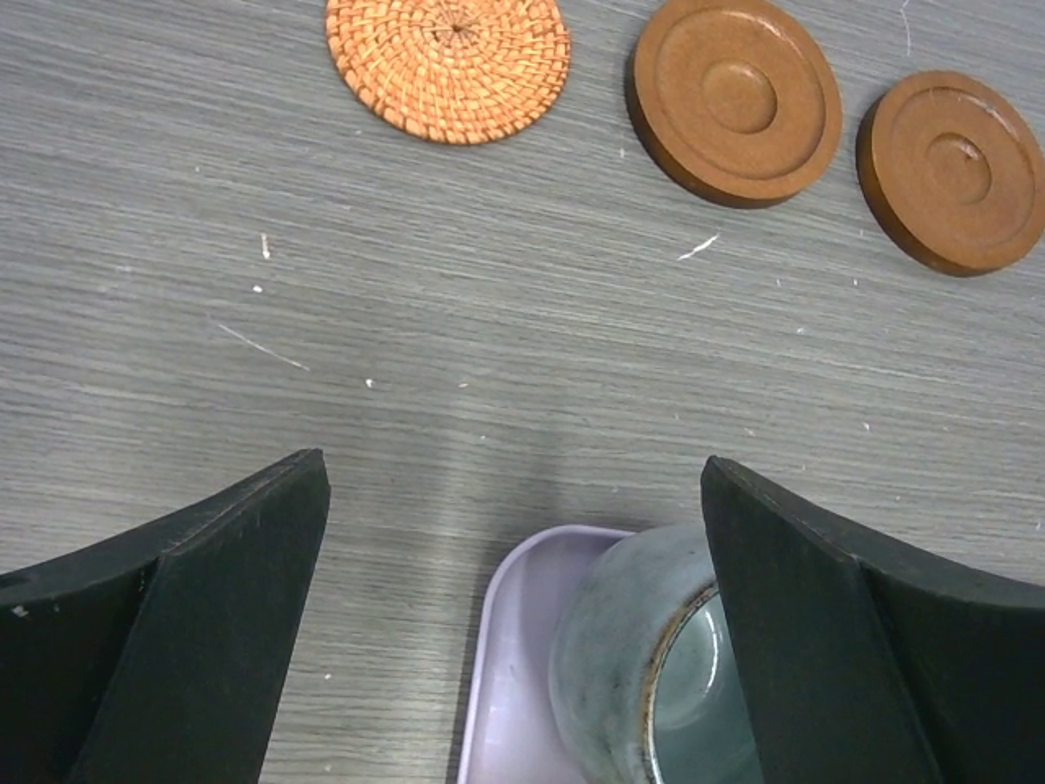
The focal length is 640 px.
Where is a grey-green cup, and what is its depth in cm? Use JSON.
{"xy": [629, 655], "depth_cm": 16.9}
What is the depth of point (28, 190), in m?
0.233
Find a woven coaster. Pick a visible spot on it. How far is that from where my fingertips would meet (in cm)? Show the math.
Where the fingertips would meet: pixel (513, 468), depth: about 14.9 cm
Woven coaster: pixel (449, 56), depth: about 27.5 cm
Ahead = object depth - fingertip depth = 27.5 - 14.9 = 12.6 cm
Right of the fingertips: about -3.0 cm
Down from the fingertips: about -16.4 cm
Total distance = sqrt(ahead^2 + right^2 + down^2) = sqrt(12.6^2 + (-3.0)^2 + (-16.4)^2) = 20.9 cm
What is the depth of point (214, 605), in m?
0.094
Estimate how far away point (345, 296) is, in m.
0.252
